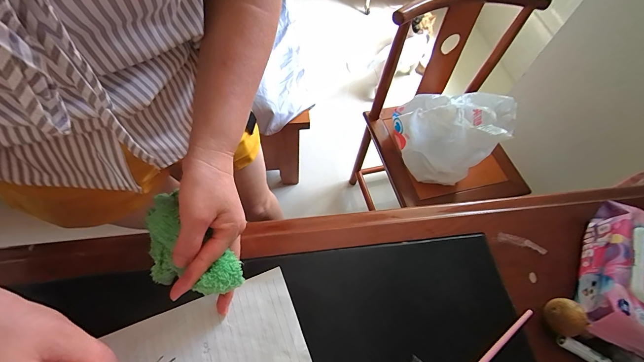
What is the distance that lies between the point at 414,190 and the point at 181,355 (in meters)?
0.665

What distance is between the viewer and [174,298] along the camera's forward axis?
280mm

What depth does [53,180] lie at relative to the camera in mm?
331

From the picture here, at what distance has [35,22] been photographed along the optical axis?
0.517 ft

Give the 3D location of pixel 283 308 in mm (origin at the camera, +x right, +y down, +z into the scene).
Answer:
(-42, 139, 323)

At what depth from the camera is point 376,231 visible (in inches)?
14.76

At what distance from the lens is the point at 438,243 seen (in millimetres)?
378

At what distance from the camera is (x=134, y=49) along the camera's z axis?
253 mm

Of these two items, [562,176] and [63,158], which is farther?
[562,176]

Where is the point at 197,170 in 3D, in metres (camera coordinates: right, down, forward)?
(-0.114, -0.010, 0.272)

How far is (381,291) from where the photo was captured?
33.9 cm

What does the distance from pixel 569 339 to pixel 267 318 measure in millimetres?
324

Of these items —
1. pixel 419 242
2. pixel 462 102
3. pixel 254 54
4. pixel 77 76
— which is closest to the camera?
pixel 77 76

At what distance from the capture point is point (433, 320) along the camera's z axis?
0.325 m

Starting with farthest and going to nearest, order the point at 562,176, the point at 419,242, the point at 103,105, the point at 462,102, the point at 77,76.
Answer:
the point at 562,176, the point at 462,102, the point at 419,242, the point at 103,105, the point at 77,76

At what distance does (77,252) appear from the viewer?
333mm

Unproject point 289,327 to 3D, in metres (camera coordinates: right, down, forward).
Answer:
(-0.034, 0.155, 0.314)

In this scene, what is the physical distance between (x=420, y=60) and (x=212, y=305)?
163.3 centimetres

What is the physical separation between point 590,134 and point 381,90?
0.643 metres

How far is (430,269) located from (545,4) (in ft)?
2.276

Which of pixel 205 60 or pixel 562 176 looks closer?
pixel 205 60

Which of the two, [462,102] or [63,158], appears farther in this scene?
[462,102]

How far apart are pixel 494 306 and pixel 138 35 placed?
0.447 metres
